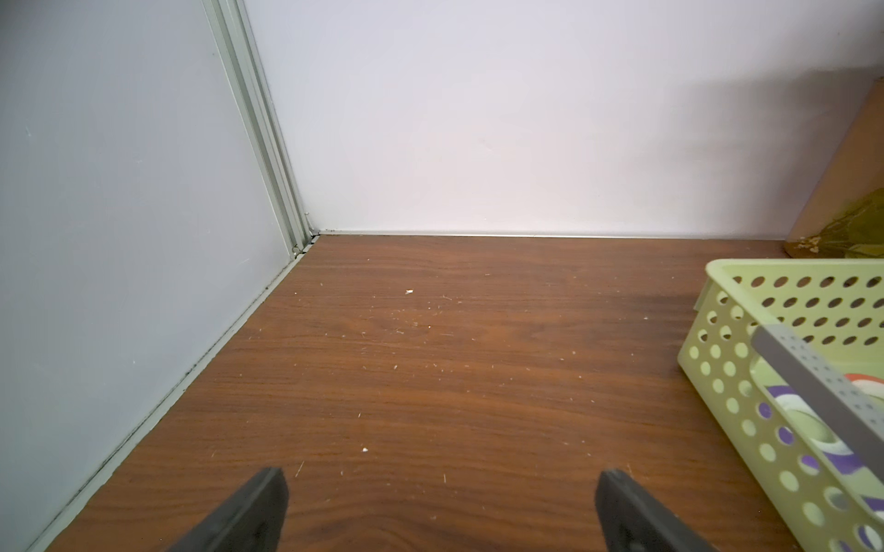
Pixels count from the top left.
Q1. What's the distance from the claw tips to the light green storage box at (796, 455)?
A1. 18.4 cm in a straight line.

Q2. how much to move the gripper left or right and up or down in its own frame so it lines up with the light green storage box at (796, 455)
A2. Go 17.4 cm right and 4.6 cm down.

